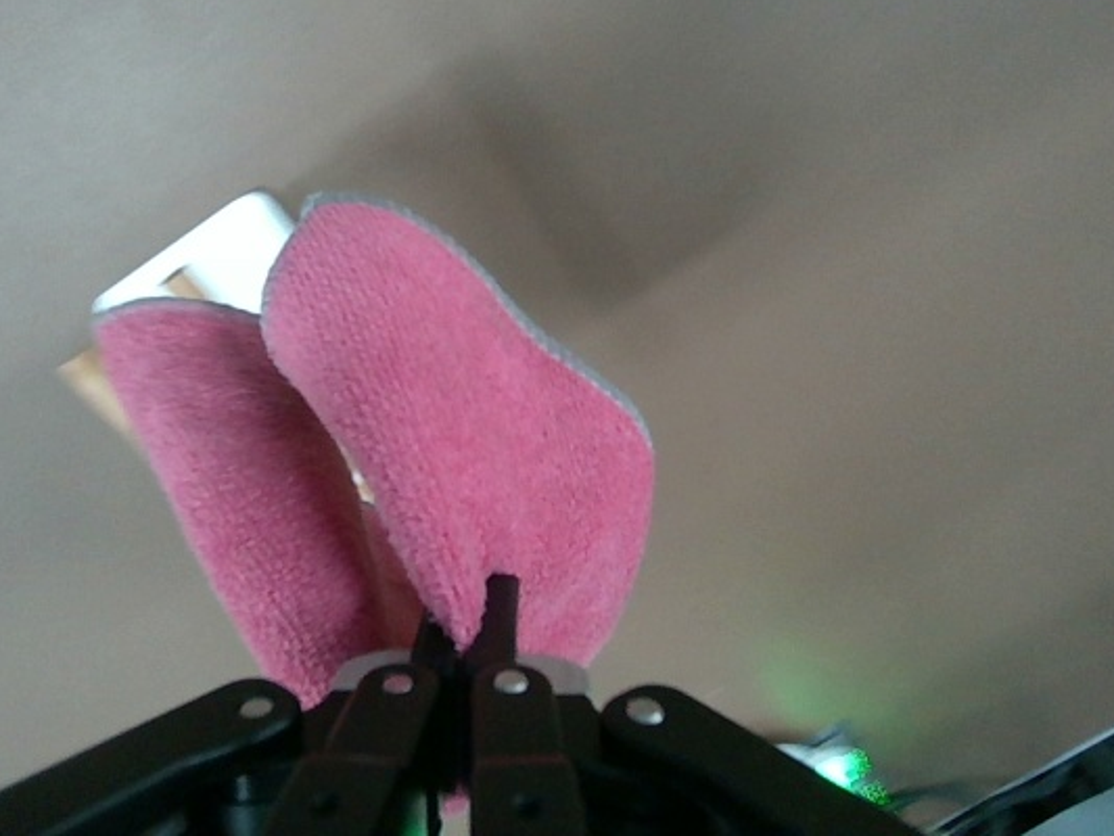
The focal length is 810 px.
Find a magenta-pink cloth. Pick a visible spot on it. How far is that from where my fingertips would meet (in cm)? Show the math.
Where the fingertips would meet: pixel (473, 649), depth ≈ 16.4 cm
Magenta-pink cloth: pixel (502, 458), depth ≈ 17.3 cm
Ahead = object depth - fingertip depth = 17.3 - 16.4 = 0.9 cm
Right of the fingertips ≈ 0.6 cm
Down from the fingertips ≈ -3.8 cm
Straight-line distance = √(ahead² + right² + down²) = √(0.9² + 0.6² + (-3.8)²) = 4.0 cm
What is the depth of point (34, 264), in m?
0.404
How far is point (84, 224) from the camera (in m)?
0.400
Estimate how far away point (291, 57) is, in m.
0.388
